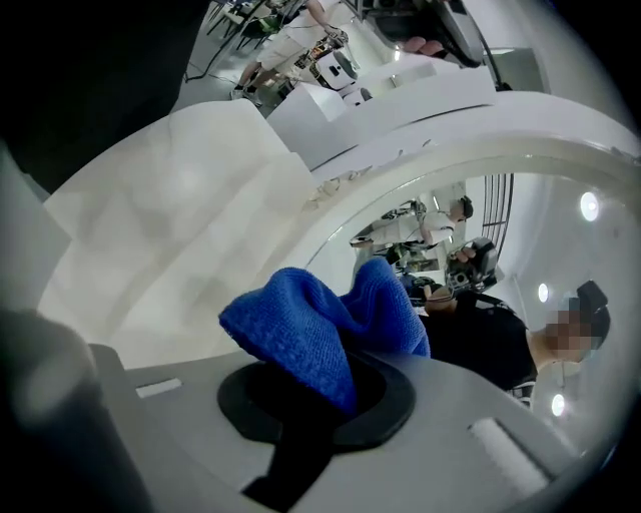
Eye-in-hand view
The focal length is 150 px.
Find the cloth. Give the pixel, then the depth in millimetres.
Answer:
[322, 320], 71 millimetres
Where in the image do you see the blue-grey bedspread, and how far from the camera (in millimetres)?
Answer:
Blue-grey bedspread not found
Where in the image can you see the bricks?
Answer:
Not found
